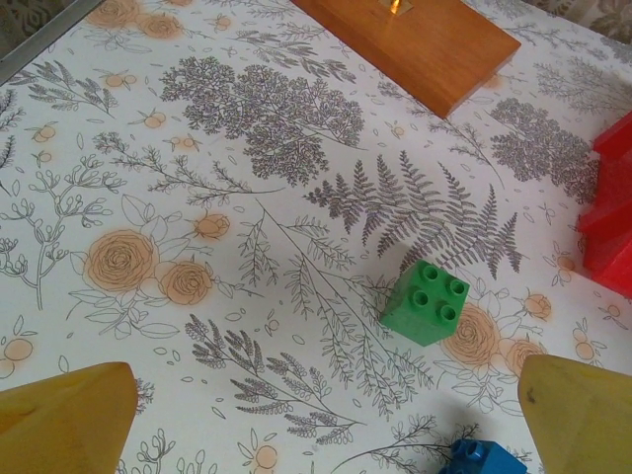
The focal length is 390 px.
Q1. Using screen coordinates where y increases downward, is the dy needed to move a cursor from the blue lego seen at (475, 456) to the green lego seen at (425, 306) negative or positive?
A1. negative

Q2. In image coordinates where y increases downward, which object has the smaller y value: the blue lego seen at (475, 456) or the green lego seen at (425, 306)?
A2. the green lego

